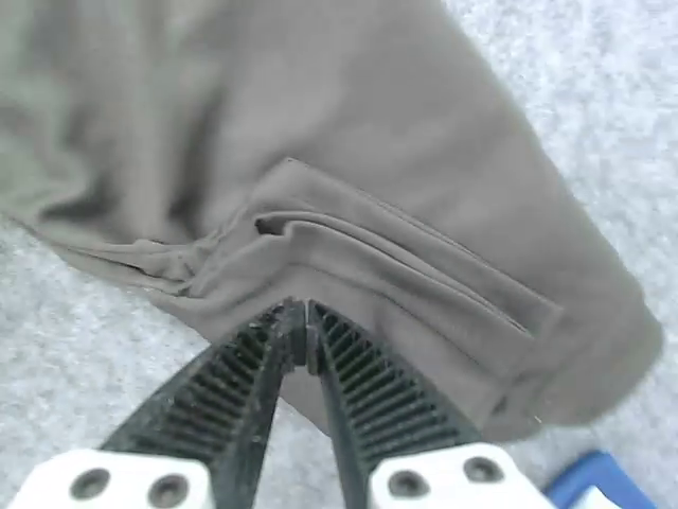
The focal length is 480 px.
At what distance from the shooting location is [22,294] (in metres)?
0.170

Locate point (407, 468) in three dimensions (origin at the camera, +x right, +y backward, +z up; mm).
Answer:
(12, -75, -34)

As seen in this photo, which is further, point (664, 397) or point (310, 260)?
point (664, 397)

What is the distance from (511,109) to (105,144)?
13.5 cm

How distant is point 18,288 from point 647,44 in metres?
0.238

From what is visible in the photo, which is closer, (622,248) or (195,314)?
(195,314)

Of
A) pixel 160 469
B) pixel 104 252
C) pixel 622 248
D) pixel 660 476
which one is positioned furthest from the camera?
pixel 660 476

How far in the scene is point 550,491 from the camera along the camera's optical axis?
0.211 m

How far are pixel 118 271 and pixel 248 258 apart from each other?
0.045 meters

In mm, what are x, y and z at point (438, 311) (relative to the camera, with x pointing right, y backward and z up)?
(38, -172, -22)

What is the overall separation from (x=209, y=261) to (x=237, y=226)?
16 mm

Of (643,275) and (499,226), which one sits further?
(643,275)

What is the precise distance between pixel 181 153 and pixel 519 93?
118mm

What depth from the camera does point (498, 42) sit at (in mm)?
164

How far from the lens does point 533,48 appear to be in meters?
0.166

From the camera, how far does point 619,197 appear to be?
0.603 feet

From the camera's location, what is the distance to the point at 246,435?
8.9 centimetres

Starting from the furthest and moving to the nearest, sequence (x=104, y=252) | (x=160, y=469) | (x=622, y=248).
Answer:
(x=622, y=248), (x=104, y=252), (x=160, y=469)

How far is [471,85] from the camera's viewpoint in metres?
0.161

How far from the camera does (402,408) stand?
0.091 meters

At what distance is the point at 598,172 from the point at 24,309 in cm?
21.4

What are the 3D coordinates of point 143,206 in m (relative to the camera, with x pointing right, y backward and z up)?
(-0.063, -0.160, 0.014)

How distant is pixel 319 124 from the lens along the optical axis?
0.161 meters
